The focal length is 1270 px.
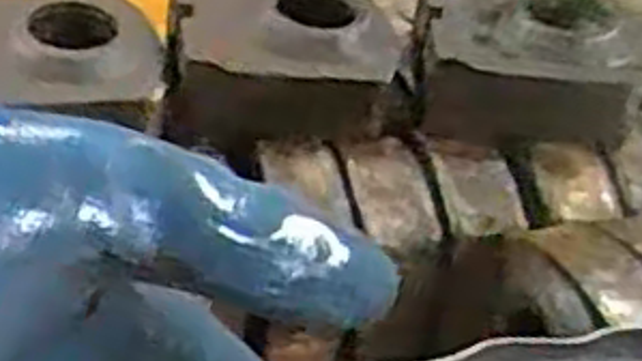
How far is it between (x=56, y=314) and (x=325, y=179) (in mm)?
738

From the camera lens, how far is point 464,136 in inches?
42.30

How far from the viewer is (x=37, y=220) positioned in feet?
0.808

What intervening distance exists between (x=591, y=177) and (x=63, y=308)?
834 mm

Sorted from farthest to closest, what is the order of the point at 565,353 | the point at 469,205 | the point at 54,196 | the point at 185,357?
the point at 469,205, the point at 565,353, the point at 185,357, the point at 54,196

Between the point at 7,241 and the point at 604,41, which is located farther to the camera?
the point at 604,41

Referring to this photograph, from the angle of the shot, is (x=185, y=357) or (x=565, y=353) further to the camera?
(x=565, y=353)

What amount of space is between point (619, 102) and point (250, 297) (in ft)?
2.708

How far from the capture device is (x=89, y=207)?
0.815ft

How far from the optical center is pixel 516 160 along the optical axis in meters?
1.072

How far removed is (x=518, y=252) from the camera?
0.989 m

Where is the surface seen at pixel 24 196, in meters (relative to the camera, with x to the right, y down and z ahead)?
(-0.057, 0.003, 0.243)

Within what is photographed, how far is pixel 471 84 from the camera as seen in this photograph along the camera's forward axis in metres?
1.055

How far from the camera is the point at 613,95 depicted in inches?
41.20

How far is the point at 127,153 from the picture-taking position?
24.9 centimetres

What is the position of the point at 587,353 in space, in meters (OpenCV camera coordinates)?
(0.101, 0.066, 0.492)

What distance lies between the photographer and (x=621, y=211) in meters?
1.035

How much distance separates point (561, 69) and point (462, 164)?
0.112m

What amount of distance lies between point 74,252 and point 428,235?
29.45 inches

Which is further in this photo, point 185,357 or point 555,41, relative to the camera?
point 555,41

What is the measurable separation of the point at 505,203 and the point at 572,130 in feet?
0.320

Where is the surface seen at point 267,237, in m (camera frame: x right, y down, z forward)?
(-0.011, 0.011, 0.255)

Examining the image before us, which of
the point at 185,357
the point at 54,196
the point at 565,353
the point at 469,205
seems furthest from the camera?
the point at 469,205
